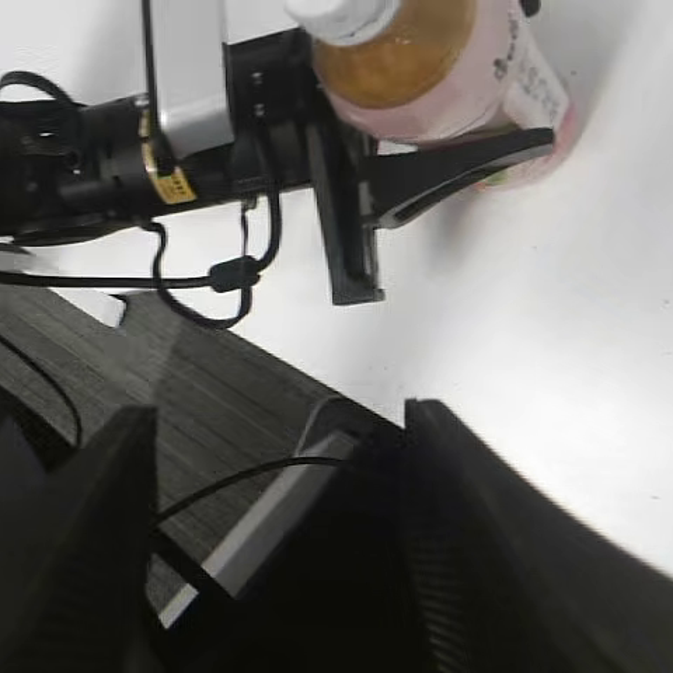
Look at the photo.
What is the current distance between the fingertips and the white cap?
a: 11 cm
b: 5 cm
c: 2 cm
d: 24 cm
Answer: a
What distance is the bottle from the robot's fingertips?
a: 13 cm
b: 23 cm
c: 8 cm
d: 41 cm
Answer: a
